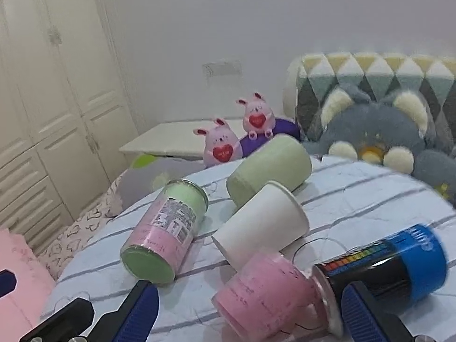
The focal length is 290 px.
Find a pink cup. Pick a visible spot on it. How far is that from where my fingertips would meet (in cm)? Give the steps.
Where the fingertips would meet: at (251, 290), depth ≈ 12.9 cm
Pink cup: at (266, 302), depth ≈ 21.3 cm
Forward = object depth − fingertip depth = 21.3 − 12.9 = 8.4 cm
Right of the fingertips ≈ 1.2 cm
Down from the fingertips ≈ 3.4 cm
Straight-line distance = √(forward² + right² + down²) = √(8.4² + 1.2² + 3.4²) = 9.1 cm
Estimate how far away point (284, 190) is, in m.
0.294
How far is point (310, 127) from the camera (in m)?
1.023
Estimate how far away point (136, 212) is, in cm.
46.0
